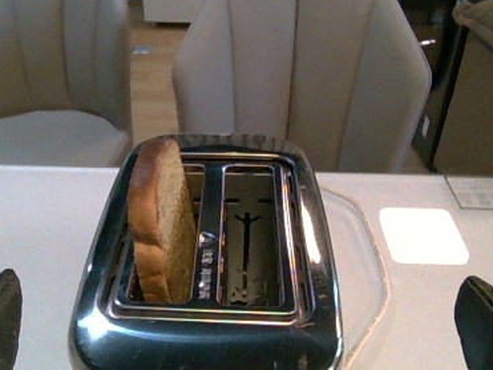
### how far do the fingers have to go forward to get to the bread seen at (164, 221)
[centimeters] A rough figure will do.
20 centimeters

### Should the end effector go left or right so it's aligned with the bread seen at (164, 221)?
Left

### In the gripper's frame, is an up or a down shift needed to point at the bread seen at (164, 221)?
Down

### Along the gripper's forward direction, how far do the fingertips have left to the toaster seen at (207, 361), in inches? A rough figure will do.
4 inches

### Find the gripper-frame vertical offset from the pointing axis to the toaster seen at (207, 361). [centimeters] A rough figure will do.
15 centimeters down

